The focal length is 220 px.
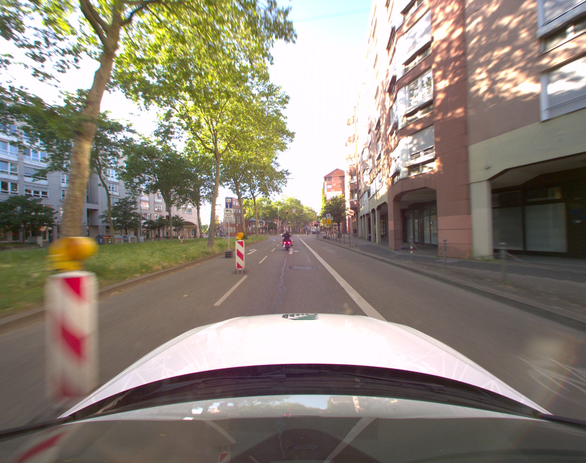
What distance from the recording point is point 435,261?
925 centimetres

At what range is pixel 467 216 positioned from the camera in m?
9.05

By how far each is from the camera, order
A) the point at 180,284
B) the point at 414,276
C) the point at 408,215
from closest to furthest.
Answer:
the point at 180,284 < the point at 414,276 < the point at 408,215

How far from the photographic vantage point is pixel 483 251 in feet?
28.3

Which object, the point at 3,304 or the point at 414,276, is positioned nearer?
the point at 3,304

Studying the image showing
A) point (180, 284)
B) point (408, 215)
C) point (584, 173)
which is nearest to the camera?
point (180, 284)

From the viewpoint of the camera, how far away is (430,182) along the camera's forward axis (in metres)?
10.5

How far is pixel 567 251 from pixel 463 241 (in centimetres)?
351

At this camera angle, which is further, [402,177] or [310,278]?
[402,177]

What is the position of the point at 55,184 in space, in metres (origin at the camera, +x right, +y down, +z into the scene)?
(-38.59, -7.20, 35.05)

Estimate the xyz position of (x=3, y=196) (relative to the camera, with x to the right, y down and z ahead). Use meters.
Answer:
(-39.56, -4.45, 29.59)

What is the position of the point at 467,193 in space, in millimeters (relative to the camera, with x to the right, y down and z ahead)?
(7036, -1505, 9072)

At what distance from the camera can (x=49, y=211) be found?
93.4ft

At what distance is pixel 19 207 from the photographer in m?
26.3

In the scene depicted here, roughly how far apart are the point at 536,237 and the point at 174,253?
1667cm

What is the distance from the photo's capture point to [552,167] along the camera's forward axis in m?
7.95

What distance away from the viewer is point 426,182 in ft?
35.1

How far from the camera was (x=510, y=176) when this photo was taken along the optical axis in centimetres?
866

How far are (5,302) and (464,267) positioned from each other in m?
11.8

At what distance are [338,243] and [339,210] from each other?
12055mm

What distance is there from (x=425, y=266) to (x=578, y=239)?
5761 mm

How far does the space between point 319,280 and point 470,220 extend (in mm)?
7086

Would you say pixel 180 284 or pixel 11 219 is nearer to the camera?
pixel 180 284
